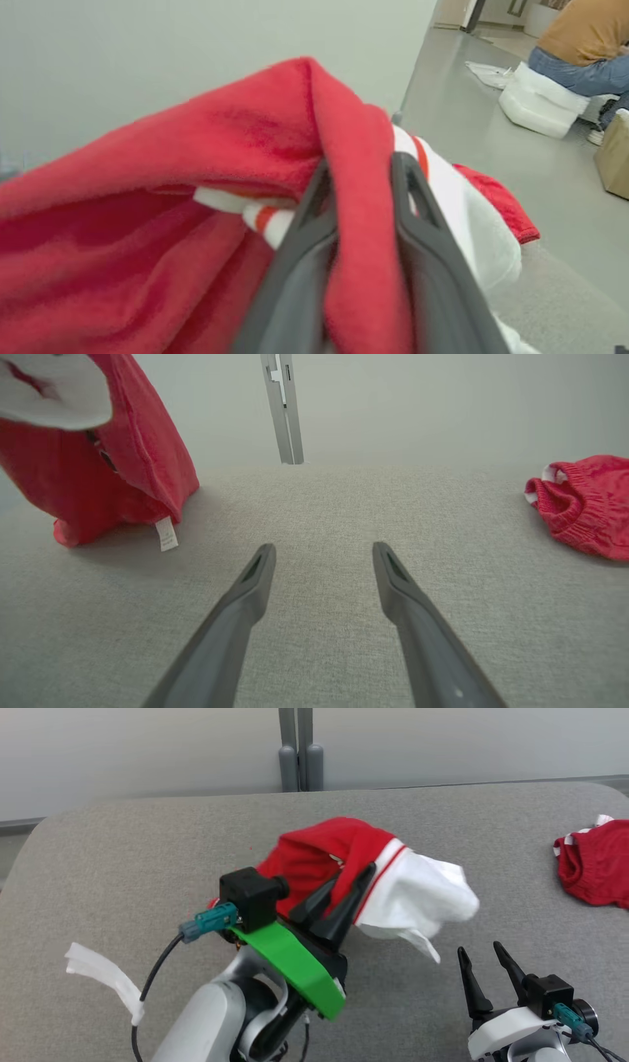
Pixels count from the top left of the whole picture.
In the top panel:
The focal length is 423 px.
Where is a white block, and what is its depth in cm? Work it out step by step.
Pixel: (536, 105)
Edge pixels: (504, 84), (573, 123)
Apparent span = √((573 - 504)² + (123 - 84)²) = 79 px
Physical span ≈ 39.3 cm
Depth = focal length · physical span / apparent span = 423 · 39.3 / 79 = 210.4 cm
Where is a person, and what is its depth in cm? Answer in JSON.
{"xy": [615, 31], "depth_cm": 193.6}
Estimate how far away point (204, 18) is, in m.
0.735
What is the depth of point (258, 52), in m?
0.845
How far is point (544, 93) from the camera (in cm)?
211.9
